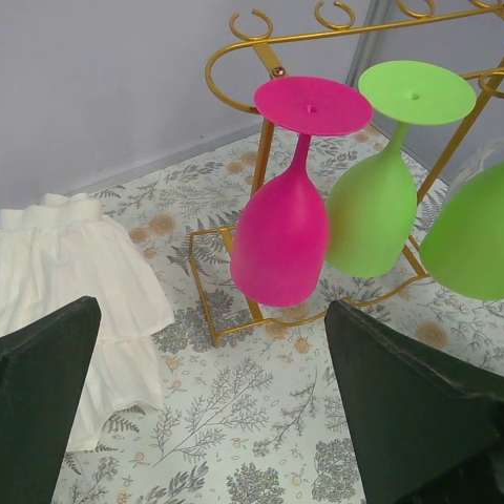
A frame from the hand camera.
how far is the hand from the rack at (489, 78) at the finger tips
approximately 0.295 meters

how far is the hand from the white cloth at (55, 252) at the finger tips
approximately 0.433 meters

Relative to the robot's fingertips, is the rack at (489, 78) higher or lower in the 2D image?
higher

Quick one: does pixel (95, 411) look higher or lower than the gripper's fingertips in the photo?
lower

